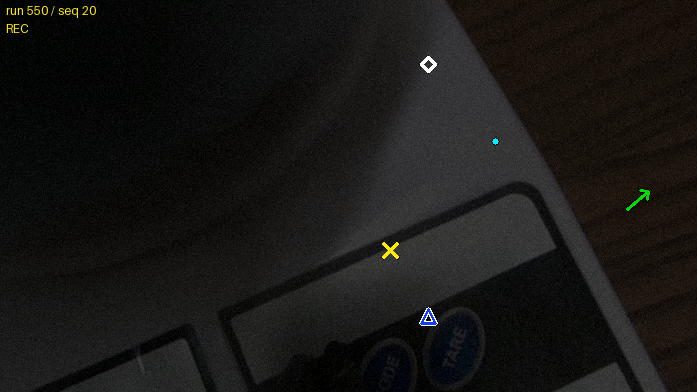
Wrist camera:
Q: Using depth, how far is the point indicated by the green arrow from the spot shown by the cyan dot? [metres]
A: 0.047 m
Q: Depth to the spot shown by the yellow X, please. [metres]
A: 0.103 m
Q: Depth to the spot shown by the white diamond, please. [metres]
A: 0.115 m
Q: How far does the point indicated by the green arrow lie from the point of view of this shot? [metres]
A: 0.129 m
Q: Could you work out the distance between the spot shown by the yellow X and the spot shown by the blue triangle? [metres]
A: 0.015 m
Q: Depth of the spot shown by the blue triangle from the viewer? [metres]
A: 0.101 m
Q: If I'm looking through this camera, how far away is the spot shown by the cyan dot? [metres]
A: 0.110 m
